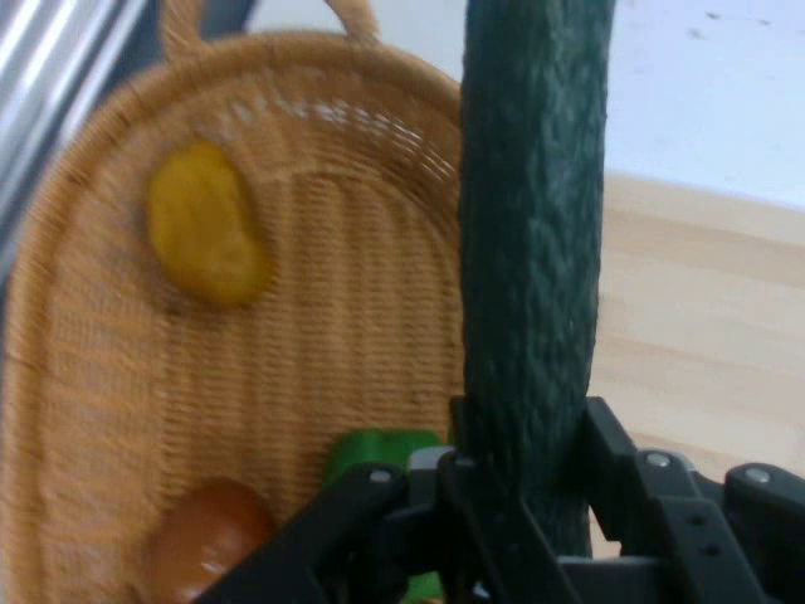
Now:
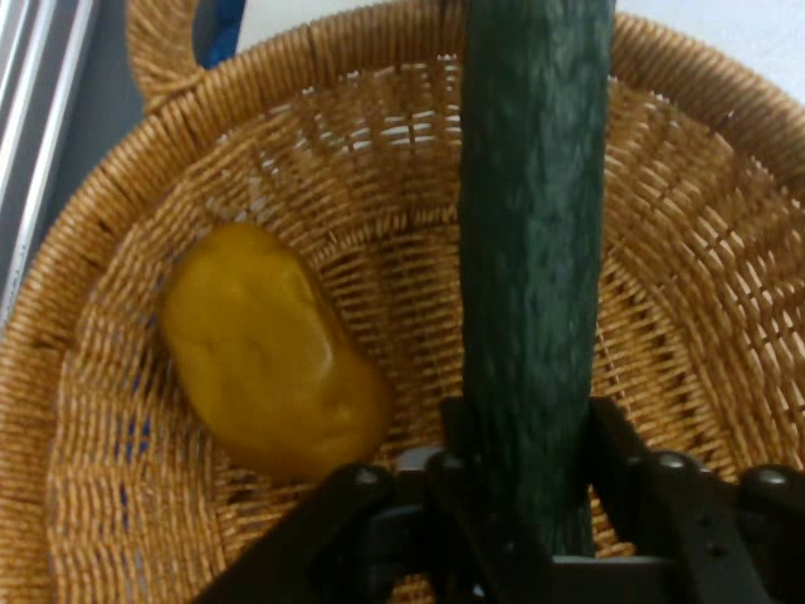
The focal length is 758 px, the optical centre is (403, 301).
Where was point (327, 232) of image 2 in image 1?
[260, 149]
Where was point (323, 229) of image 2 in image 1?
[258, 146]
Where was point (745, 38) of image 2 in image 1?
hidden
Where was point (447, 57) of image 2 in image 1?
[351, 58]
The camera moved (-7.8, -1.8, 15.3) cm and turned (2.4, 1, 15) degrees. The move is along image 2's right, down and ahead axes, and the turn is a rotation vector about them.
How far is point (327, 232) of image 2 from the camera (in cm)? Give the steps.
Match in image 1: (260, 149)
Lens distortion: small
With the camera's turn undone = (260, 149) rotated by (-2.4, -1, -15) degrees = (217, 225)
Disparity in x = 217 - 327 = -110 px
Pixels from centre = 217 - 403 = -186 px
Depth = (focal length · move right - pixels from centre · move ahead) / disparity = (758 · (-7.8) - (-186) · 15.3) / (-110) = (-5912.4 - (-2845.8)) / (-110) = -3066.6 / (-110) = 27.9 cm
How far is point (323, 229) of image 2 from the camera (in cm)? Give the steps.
Match in image 1: (258, 146)
Lens distortion: small
With the camera's turn undone = (258, 146) rotated by (-2.4, -1, -15) degrees = (214, 222)
Disparity in x = 214 - 323 = -109 px
Pixels from centre = 214 - 403 = -189 px
Depth = (focal length · move right - pixels from centre · move ahead) / disparity = (758 · (-7.8) - (-189) · 15.3) / (-109) = (-5912.4 - (-2891.7)) / (-109) = -3020.7 / (-109) = 27.7 cm
